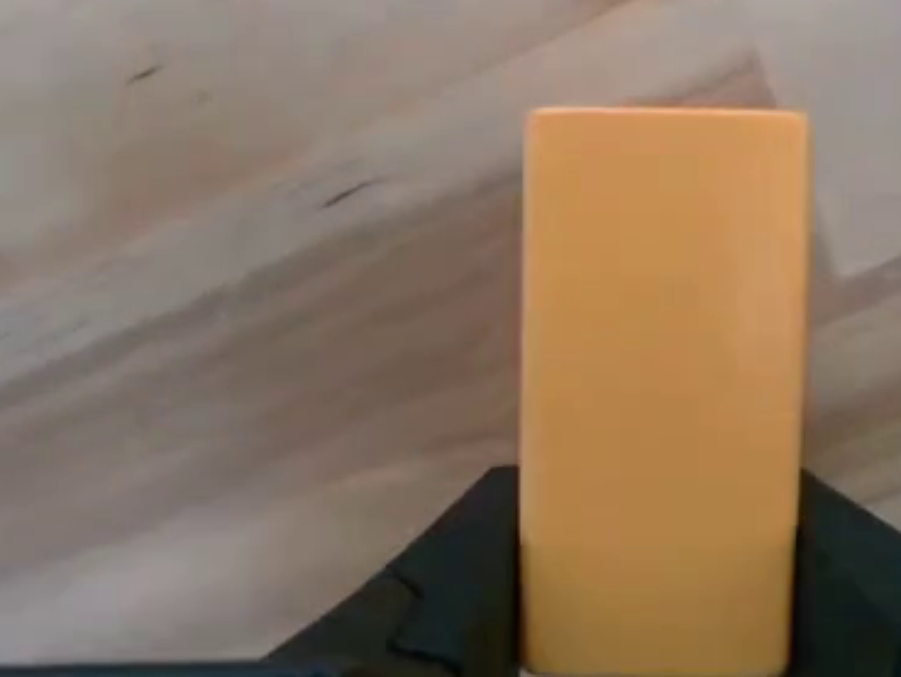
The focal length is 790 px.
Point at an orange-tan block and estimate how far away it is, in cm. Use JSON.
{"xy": [665, 186], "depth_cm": 8.2}
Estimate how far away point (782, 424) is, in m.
0.08
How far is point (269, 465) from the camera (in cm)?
12.0
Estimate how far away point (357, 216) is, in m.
0.12
